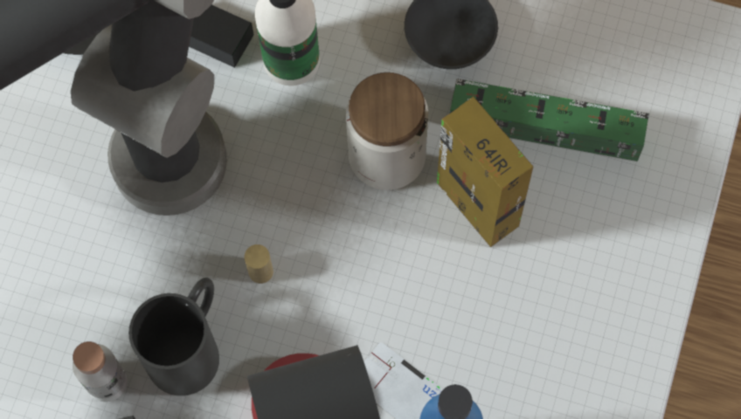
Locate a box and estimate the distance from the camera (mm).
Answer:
[482,171], 1496 mm

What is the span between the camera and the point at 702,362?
7.623ft

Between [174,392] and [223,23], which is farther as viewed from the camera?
[223,23]

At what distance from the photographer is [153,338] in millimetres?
1600

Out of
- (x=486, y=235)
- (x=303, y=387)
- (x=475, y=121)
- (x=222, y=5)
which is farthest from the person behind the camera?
(x=222, y=5)

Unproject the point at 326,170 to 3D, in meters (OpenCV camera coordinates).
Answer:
(-0.048, -0.042, 1.677)

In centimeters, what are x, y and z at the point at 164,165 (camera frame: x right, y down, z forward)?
(-21.2, -4.5, 159.4)

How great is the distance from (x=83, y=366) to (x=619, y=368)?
54.5 centimetres

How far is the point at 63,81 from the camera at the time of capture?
5.632 ft

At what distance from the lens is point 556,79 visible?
1.711 metres

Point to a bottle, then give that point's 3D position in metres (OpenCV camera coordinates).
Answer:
(99,371), at (-0.265, 0.158, 1.511)

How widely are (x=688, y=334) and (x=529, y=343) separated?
2.611 ft

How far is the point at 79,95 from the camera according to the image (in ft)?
4.841

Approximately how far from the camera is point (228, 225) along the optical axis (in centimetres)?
165.7

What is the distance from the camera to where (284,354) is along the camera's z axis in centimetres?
160.8

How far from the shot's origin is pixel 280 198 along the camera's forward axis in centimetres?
166.7

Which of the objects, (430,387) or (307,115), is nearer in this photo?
(430,387)

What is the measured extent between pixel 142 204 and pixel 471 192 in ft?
1.146

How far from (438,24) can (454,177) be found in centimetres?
22.2
